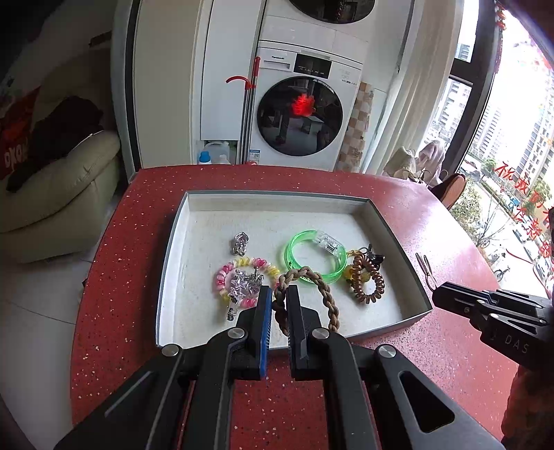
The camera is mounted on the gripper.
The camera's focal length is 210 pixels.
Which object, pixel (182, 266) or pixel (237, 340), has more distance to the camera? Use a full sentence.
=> Depth comparison of pixel (182, 266) and pixel (237, 340): the farther is pixel (182, 266).
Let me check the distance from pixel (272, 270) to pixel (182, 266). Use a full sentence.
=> The Euclidean distance from pixel (272, 270) to pixel (182, 266) measures 10.4 centimetres.
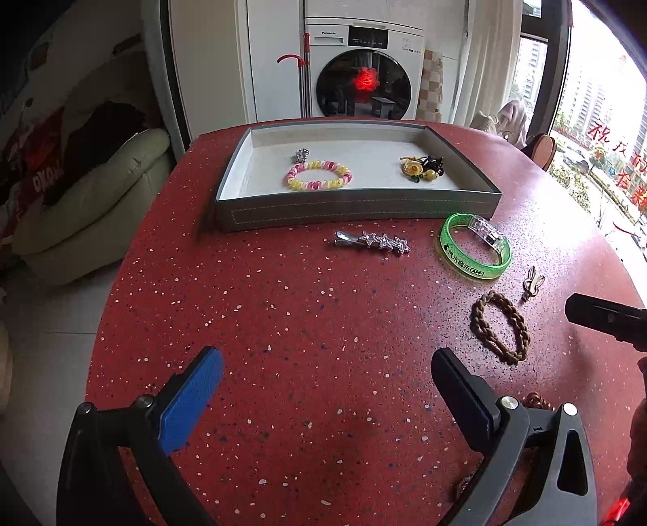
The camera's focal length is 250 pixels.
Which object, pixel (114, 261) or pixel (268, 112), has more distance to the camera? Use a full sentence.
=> Depth comparison of pixel (114, 261) and pixel (268, 112): the farther is pixel (268, 112).
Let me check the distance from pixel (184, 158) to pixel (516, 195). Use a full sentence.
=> The Euclidean distance from pixel (184, 158) to pixel (516, 195) measures 54.2 centimetres.
